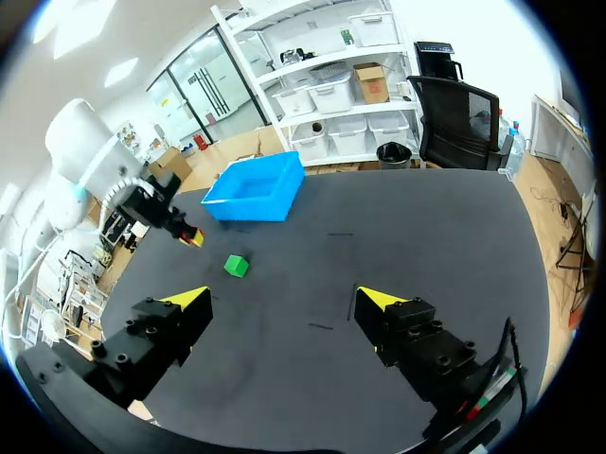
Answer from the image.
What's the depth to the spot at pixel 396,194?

Somewhere near 35.0 centimetres.

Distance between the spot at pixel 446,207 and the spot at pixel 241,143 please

Straight line: 315.6 centimetres.

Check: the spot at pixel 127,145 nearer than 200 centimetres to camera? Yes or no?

no

